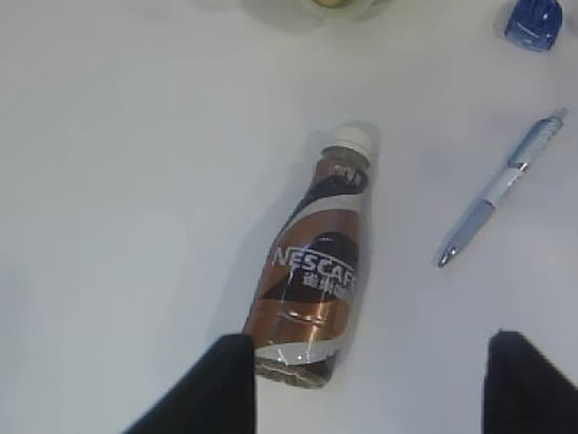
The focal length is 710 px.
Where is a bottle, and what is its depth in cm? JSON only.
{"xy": [309, 281], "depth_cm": 40.4}
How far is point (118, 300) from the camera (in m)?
0.453
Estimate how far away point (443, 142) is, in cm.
49.9
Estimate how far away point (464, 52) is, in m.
0.523
